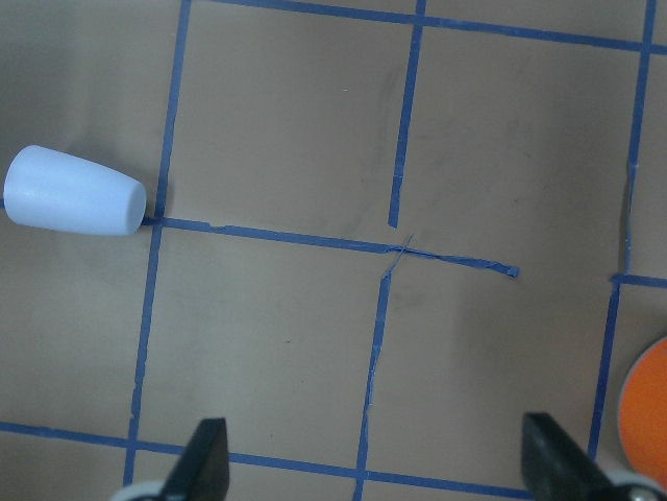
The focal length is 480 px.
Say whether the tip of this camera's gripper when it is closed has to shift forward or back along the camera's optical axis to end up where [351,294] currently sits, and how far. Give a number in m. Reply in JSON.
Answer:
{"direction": "forward", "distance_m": 0.346}

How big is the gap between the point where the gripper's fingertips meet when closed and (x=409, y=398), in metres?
0.367

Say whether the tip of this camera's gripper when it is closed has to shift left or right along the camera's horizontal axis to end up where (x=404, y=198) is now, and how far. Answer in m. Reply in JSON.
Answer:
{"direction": "right", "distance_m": 0.060}

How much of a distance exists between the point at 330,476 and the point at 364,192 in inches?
11.88

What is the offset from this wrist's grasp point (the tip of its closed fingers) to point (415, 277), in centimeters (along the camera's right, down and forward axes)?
(7.2, -3.2, 34.4)

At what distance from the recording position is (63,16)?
1.654 feet

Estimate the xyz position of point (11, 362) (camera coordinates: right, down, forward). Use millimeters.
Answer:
(-347, 119, 517)

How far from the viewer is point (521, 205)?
500mm

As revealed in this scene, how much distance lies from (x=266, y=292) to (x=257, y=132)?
0.168 meters

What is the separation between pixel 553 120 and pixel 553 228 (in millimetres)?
110

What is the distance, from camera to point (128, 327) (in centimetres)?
51.3

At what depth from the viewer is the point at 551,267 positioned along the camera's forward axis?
50.1cm

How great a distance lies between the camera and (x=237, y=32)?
501 mm

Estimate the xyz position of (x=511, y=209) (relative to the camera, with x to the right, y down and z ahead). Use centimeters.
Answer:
(18.2, -4.4, 50.0)

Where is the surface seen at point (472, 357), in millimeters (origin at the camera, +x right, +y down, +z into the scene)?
(144, 110, 506)

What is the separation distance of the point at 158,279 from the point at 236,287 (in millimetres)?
82

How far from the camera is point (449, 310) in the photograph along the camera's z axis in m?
0.505

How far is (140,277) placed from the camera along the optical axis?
1.677 ft

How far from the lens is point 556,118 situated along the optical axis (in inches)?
19.55

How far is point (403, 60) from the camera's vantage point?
19.61 inches

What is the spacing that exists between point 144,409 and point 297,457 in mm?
171

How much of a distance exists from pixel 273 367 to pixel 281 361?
1.1 cm
